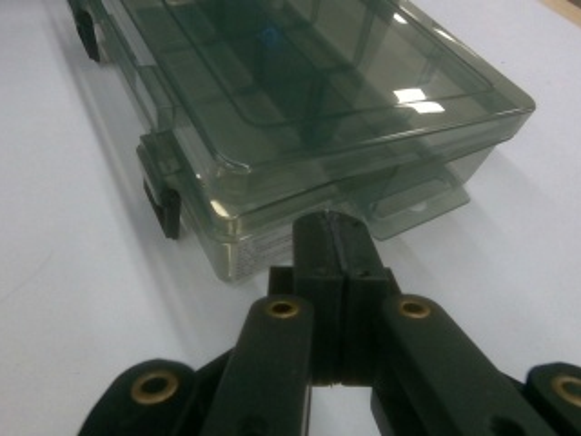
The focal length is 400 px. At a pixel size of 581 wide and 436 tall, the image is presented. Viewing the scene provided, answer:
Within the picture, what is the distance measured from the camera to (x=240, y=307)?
0.448 feet

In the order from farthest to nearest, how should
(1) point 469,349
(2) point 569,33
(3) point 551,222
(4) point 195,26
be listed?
(2) point 569,33
(4) point 195,26
(3) point 551,222
(1) point 469,349

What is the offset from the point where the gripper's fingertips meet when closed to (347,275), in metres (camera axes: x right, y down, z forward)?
(0.003, 0.003, -0.033)

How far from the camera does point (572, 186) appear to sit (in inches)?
7.85

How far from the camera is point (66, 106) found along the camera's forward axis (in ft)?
0.597

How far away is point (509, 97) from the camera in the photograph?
0.510 ft

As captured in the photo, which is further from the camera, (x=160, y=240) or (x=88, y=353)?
(x=160, y=240)

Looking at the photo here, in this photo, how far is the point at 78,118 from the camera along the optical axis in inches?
7.01

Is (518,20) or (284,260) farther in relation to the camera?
(518,20)

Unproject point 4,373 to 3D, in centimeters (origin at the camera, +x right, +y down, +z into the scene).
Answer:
(-8.4, 4.6, 11.5)

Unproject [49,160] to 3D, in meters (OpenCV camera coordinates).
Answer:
(-0.100, -0.024, 0.162)

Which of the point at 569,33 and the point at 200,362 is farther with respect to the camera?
the point at 569,33

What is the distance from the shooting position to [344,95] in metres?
0.208

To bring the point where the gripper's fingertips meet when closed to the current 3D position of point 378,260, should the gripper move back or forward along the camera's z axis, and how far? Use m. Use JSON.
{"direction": "back", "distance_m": 0.029}

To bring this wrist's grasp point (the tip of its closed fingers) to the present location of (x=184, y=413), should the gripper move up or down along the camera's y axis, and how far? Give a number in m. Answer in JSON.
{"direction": "down", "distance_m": 0.018}

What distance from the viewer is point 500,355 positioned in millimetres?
141

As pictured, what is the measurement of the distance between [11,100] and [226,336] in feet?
0.492

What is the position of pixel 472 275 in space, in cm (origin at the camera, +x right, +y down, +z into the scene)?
(7.4, 2.3, 15.9)

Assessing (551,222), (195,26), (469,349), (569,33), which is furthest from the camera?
(569,33)

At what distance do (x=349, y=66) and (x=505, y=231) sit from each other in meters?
0.122

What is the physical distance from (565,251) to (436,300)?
0.072 m

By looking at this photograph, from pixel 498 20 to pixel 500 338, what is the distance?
10.21 inches

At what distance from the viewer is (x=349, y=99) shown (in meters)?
0.206

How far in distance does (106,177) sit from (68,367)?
7.6 centimetres

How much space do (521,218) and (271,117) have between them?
127mm

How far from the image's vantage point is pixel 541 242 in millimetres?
175

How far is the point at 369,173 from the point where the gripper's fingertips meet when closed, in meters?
0.027
